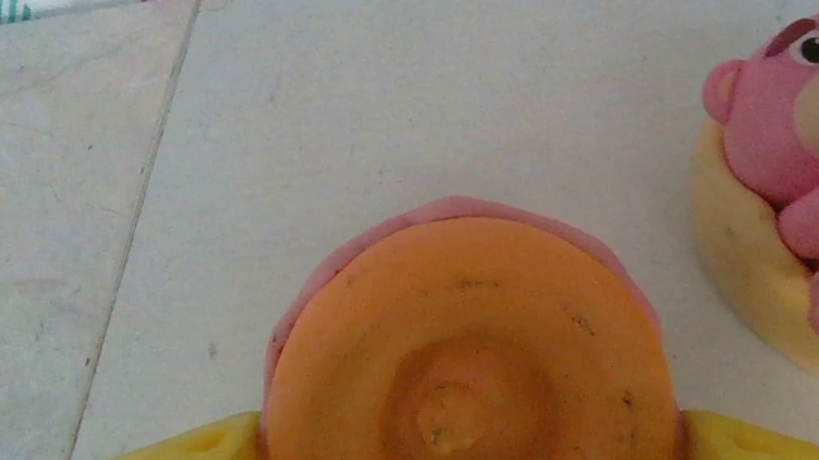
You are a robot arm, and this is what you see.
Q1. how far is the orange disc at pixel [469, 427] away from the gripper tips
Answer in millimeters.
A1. 18 mm

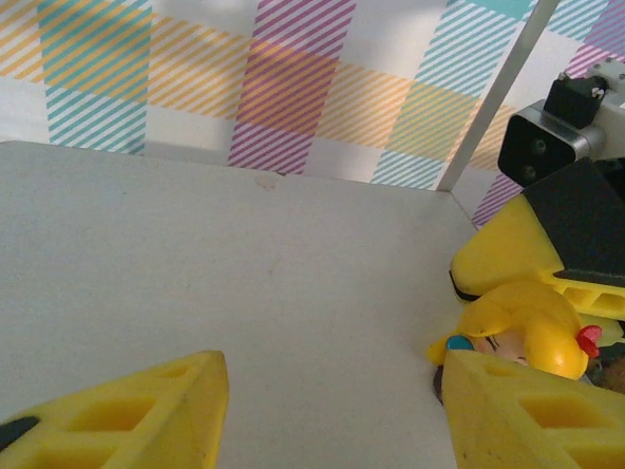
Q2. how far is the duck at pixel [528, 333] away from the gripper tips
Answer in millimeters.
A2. 62 mm

